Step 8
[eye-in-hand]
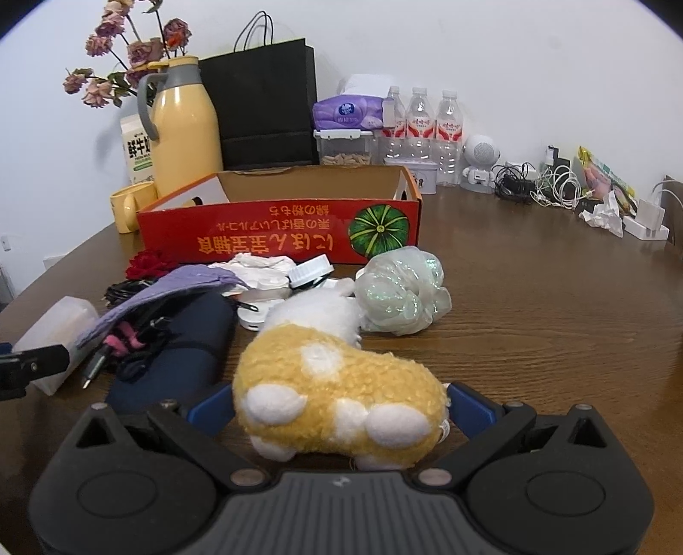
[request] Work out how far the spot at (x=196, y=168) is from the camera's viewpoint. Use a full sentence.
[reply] In camera coordinates, the spot at (x=196, y=168) has a depth of 51.6 cm.
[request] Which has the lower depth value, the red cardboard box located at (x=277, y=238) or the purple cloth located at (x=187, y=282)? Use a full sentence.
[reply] Checking the red cardboard box located at (x=277, y=238) against the purple cloth located at (x=187, y=282), the one with less depth is the purple cloth.
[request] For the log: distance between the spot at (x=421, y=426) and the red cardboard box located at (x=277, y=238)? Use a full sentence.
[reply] A string stretched from the spot at (x=421, y=426) to the red cardboard box located at (x=277, y=238) would measure 26.1 cm.
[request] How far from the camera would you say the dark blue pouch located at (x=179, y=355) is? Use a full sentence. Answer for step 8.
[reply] As far as I can tell, the dark blue pouch located at (x=179, y=355) is 17.9 cm from the camera.
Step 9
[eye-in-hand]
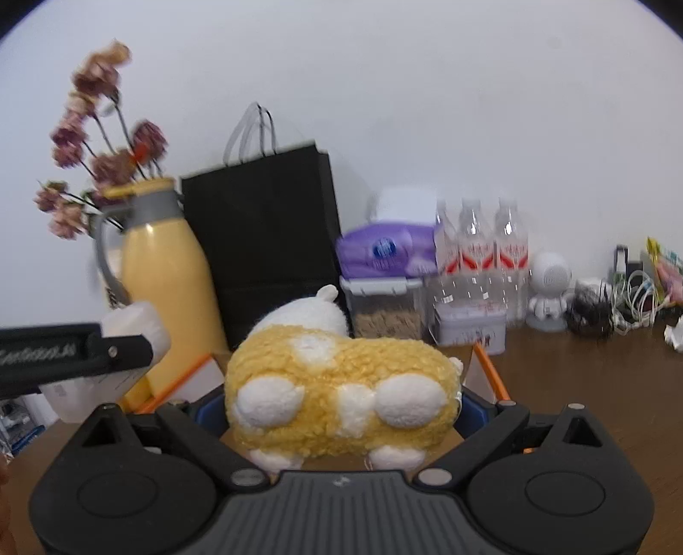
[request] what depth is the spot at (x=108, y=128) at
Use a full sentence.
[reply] As far as I can tell, the spot at (x=108, y=128) is 58.5 cm from the camera.
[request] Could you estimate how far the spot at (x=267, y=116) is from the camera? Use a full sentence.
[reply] The camera sees the spot at (x=267, y=116) at a depth of 54.0 cm.
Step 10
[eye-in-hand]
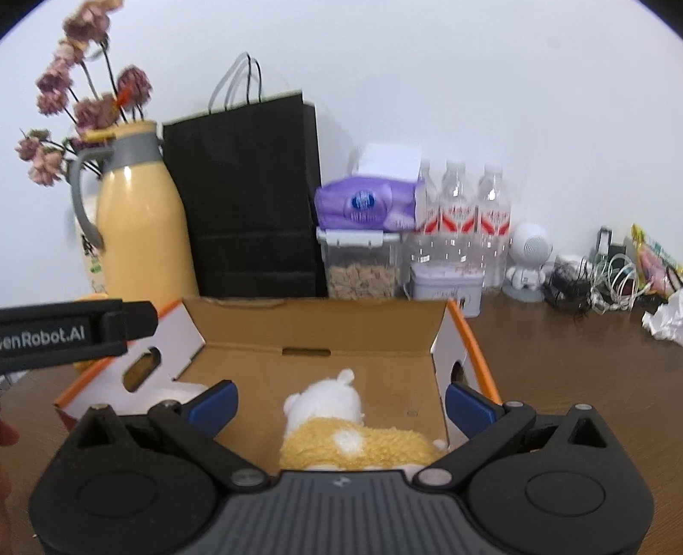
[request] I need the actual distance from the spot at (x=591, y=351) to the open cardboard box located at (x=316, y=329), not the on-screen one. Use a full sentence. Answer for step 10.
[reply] Measured in 3D, the distance from the spot at (x=591, y=351) to the open cardboard box located at (x=316, y=329) is 37.9 cm.
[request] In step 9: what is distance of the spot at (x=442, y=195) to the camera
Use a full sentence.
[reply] The scene depth at the spot at (x=442, y=195) is 52.6 cm.
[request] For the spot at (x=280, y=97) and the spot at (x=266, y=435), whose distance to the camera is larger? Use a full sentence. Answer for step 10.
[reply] Comparing the spot at (x=266, y=435) and the spot at (x=280, y=97), the more distant object is the spot at (x=280, y=97).
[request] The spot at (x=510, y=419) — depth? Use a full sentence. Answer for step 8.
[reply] The spot at (x=510, y=419) sits 7.3 cm from the camera.
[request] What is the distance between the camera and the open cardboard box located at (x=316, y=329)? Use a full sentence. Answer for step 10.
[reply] The open cardboard box located at (x=316, y=329) has a depth from the camera of 36.4 cm.
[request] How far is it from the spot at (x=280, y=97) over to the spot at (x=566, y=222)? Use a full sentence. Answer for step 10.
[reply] Going straight from the spot at (x=280, y=97) to the spot at (x=566, y=222) covers 55.6 cm.
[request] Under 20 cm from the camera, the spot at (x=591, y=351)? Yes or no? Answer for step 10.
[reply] no
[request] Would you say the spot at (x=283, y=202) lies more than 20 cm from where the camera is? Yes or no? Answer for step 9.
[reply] yes
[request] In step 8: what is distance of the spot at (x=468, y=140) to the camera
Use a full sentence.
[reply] Along the camera's viewing axis, the spot at (x=468, y=140) is 63.7 cm out.
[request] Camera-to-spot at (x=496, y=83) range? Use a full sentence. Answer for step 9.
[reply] The distance from the camera to the spot at (x=496, y=83) comes out to 46.0 cm.
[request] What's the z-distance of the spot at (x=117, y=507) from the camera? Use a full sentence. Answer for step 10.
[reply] Seen from the camera, the spot at (x=117, y=507) lies at a depth of 3.5 cm.
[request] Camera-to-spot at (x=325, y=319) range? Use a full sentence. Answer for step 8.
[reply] In camera coordinates, the spot at (x=325, y=319) has a depth of 15.3 cm.
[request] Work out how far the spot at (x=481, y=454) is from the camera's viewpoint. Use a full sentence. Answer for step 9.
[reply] The estimated depth of the spot at (x=481, y=454) from the camera is 5.9 cm.
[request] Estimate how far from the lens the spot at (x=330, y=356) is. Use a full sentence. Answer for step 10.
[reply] The spot at (x=330, y=356) is at a depth of 36.6 cm.
